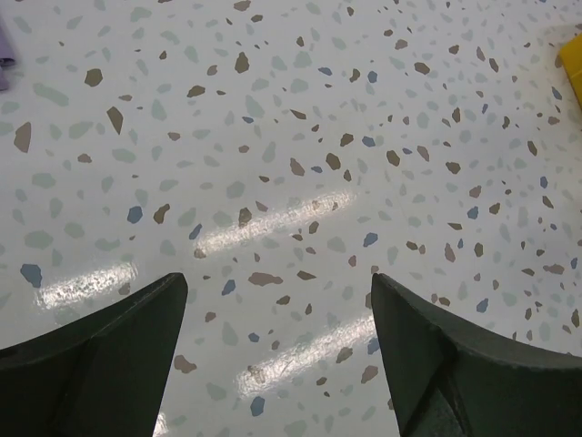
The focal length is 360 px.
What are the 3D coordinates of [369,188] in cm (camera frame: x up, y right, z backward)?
(3.5, 7.6, -37.3)

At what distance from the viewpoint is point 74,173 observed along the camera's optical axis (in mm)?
302

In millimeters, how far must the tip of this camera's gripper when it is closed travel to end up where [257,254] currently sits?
182

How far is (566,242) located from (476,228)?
0.13 meters

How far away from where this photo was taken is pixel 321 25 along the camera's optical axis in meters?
0.40

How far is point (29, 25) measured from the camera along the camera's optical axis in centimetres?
31.7

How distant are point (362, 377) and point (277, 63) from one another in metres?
0.33

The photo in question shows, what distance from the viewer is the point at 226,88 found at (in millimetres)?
354

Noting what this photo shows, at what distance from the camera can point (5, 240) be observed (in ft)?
0.91

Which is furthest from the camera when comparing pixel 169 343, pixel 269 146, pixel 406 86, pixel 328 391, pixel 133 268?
pixel 406 86

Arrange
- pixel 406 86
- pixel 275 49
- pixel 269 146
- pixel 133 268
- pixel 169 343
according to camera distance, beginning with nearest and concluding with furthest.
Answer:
pixel 169 343 < pixel 133 268 < pixel 269 146 < pixel 275 49 < pixel 406 86

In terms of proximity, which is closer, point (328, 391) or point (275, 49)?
point (328, 391)

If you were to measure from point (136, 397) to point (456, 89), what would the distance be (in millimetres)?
462

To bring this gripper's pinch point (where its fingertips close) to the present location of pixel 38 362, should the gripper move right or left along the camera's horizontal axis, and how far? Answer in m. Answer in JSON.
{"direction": "left", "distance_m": 0.038}

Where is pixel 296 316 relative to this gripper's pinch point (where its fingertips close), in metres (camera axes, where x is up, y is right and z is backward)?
(-0.063, 0.007, -0.178)

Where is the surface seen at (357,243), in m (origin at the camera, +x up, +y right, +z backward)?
(-0.022, 0.061, -0.356)

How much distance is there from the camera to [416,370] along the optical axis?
0.306ft

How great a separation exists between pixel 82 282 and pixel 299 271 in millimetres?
184

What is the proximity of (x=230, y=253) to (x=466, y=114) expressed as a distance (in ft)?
1.08

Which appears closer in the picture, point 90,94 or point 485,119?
point 90,94

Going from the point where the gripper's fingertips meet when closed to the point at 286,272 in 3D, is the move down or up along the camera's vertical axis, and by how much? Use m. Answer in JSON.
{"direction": "down", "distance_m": 0.023}

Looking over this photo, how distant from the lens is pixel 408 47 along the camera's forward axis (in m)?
0.43

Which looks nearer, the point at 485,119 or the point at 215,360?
the point at 215,360

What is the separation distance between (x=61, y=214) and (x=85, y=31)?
0.18 meters

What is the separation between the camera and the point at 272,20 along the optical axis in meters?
0.38

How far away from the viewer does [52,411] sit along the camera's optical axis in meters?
0.07

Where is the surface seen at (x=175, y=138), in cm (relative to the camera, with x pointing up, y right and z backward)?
(7.7, -11.3, -33.0)
